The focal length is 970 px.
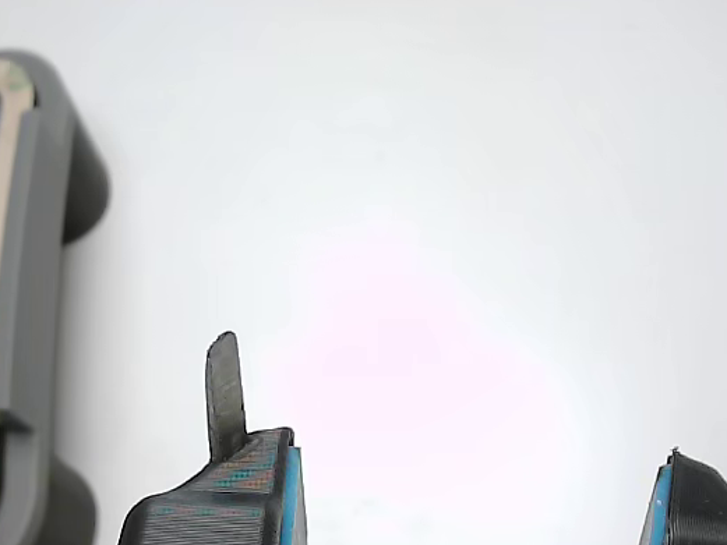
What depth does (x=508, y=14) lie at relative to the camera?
1.151 ft

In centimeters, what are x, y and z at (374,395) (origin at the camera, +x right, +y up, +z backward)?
(0.3, -3.7, -29.1)

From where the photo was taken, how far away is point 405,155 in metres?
0.33

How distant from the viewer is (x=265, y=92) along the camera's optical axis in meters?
0.34

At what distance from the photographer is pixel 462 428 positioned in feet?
0.94

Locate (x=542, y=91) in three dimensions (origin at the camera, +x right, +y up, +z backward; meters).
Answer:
(0.064, 0.065, -0.335)

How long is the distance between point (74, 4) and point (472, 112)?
0.566 ft

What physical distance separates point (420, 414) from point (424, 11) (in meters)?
0.16

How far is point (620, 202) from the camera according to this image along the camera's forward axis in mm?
314

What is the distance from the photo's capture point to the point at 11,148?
27.1cm

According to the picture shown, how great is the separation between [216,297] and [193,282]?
10 millimetres

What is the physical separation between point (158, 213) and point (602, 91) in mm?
163

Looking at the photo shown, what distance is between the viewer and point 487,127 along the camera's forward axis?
329mm

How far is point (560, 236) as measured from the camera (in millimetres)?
310

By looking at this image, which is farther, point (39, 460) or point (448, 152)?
point (448, 152)

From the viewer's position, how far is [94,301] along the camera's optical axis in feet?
1.02

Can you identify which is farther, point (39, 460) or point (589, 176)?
point (589, 176)

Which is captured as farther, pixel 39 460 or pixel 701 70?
pixel 701 70

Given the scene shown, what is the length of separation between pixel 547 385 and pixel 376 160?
9.6 centimetres

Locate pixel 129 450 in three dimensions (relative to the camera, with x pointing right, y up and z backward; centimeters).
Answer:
(-7.3, -5.6, -28.8)

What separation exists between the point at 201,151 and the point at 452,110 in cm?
8.9
